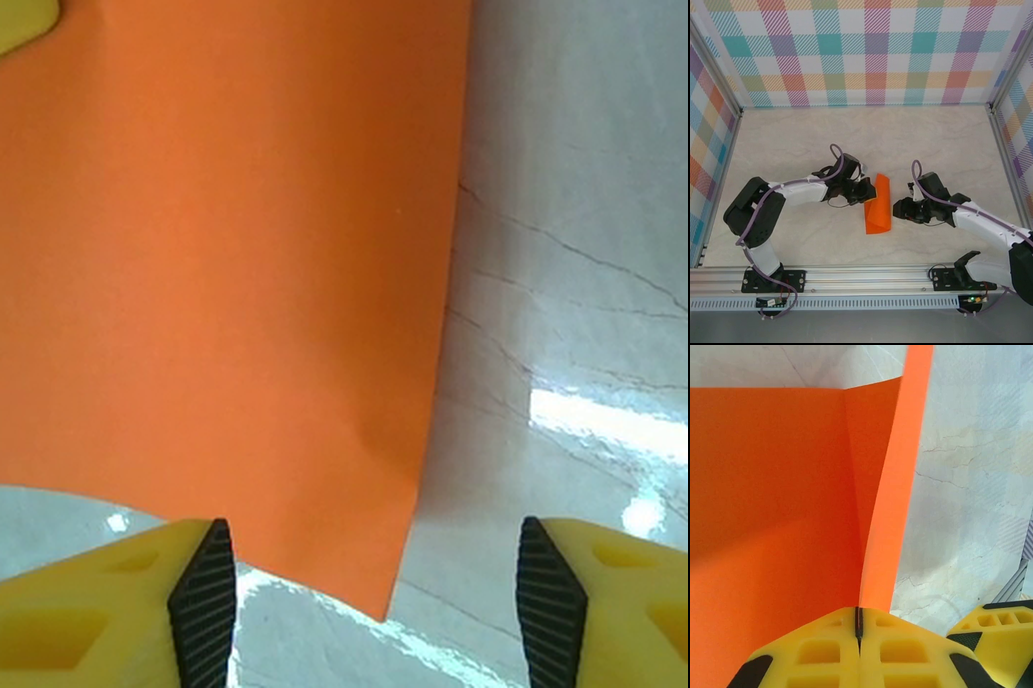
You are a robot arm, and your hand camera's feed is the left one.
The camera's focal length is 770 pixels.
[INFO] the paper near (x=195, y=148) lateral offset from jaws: Left 3 cm.
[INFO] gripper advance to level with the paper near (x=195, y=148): 5 cm.
